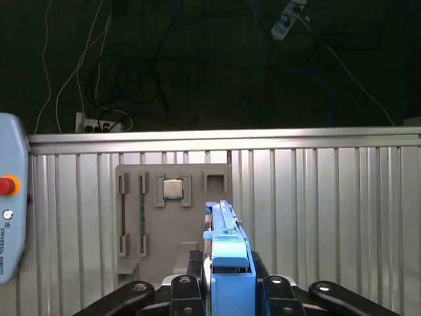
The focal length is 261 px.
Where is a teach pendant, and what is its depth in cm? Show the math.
Location: (10, 204)
Endpoints: (15, 116), (15, 273)
Size in pixels = 273 - 116 = 157 px
Actual size ~ 27.3 cm
Distance = focal length * actual size / size in pixels = 261 * 27.3 / 157 = 45.4 cm
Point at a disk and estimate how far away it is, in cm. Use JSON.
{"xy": [223, 227], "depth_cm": 16.5}
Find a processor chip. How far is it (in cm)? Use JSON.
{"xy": [174, 188], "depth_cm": 45.9}
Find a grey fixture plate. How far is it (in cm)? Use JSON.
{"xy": [132, 204], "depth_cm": 46.9}
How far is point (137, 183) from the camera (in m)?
0.466
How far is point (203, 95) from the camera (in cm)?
130.8
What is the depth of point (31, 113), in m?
1.317
